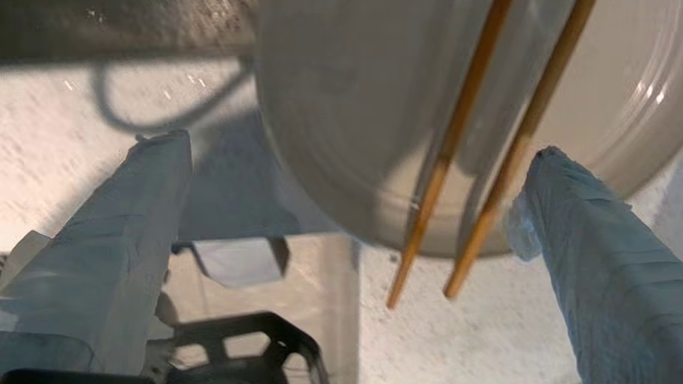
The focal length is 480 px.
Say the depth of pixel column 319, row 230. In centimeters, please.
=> Roughly 25.4 cm from the viewpoint.
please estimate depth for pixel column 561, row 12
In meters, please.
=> 0.207 m.
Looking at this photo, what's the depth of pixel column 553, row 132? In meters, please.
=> Pixel column 553, row 132 sits about 0.232 m away.
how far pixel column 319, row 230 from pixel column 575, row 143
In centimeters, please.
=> 13.2 cm
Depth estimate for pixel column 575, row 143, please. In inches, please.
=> Approximately 9.2 in.
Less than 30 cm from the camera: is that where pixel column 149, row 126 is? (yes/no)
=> Yes
